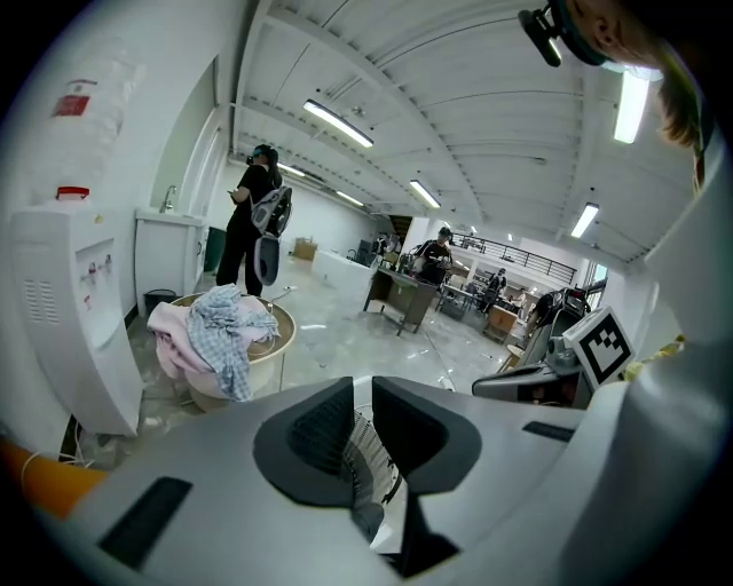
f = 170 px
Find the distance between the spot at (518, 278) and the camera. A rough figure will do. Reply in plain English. The distance from the camera to the spot at (518, 278) comes out to 3.6 meters.
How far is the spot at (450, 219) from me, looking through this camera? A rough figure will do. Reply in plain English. The camera is separated from the spot at (450, 219) by 4.1 meters.
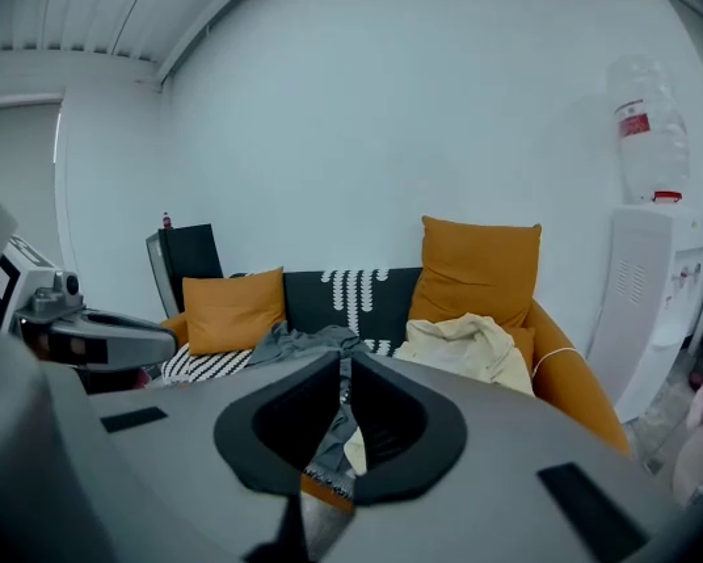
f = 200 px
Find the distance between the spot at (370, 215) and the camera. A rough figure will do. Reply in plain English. The distance from the camera to the spot at (370, 215) comes out to 0.8 meters.
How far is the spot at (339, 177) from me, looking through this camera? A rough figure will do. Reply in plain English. The camera is separated from the spot at (339, 177) by 0.7 meters.
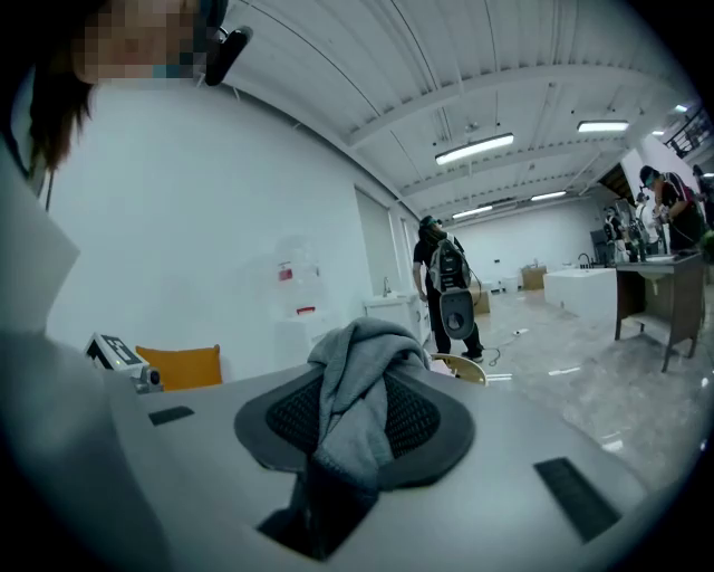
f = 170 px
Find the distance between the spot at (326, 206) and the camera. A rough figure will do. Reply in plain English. The distance from the camera to the spot at (326, 206) comes out to 1.6 meters.
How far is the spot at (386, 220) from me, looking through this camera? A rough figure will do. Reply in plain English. The camera is separated from the spot at (386, 220) by 3.3 meters.
